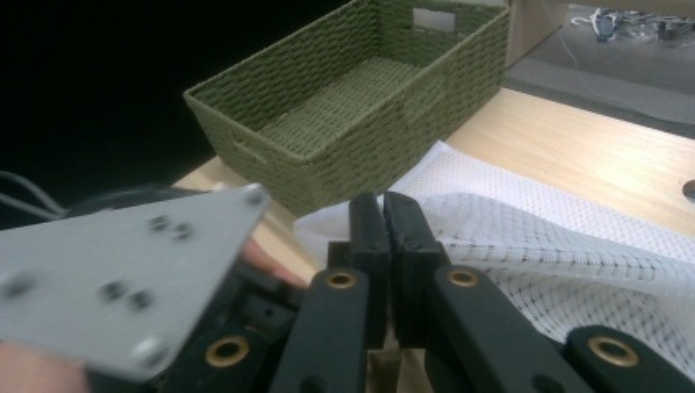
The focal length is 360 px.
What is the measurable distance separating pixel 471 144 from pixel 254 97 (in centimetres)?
32.2

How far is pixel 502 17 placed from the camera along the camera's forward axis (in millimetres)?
456

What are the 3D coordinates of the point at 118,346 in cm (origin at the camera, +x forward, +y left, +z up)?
(8.3, 5.4, -3.5)

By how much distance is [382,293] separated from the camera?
0.266 ft

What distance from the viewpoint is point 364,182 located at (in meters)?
0.397

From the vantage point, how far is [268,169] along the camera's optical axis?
414 millimetres

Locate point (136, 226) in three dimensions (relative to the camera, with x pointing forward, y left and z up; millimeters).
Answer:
(97, 57, -8)

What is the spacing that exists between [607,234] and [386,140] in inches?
9.32

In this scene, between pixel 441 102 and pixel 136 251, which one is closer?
pixel 136 251

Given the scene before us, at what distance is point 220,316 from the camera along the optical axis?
0.452 ft

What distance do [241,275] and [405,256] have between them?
0.094 meters

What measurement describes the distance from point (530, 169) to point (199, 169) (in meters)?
0.462

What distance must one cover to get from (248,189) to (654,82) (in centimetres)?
183.5

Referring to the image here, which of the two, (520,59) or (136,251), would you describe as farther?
(520,59)

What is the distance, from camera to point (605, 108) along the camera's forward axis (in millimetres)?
1335

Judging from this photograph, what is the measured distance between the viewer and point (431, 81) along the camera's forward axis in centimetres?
40.7

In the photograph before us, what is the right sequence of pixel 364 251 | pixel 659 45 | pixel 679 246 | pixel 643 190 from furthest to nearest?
pixel 659 45 > pixel 643 190 > pixel 679 246 > pixel 364 251

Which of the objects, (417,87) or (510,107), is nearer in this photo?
(417,87)

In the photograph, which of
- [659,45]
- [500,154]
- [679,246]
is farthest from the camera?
[659,45]

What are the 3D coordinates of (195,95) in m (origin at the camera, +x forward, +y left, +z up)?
(0.474, 0.201, 0.136)

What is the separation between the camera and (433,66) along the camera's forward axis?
399 mm

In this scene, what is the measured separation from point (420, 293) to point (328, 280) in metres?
0.022

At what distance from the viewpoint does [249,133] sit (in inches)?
14.79
